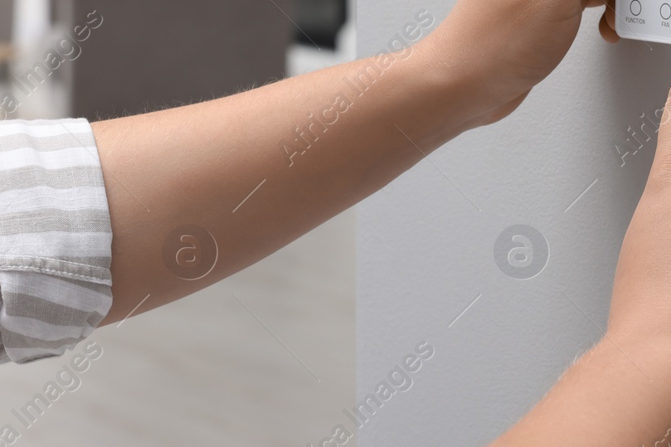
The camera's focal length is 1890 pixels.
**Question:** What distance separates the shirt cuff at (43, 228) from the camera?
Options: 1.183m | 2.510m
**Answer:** 1.183m

